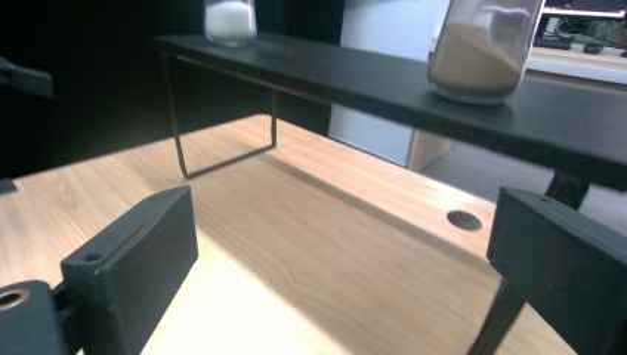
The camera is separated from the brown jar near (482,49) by 240 millimeters.
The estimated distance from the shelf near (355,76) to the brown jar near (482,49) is 119 millimeters.
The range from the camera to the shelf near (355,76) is 324 millimeters.
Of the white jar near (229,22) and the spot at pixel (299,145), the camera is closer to the white jar near (229,22).
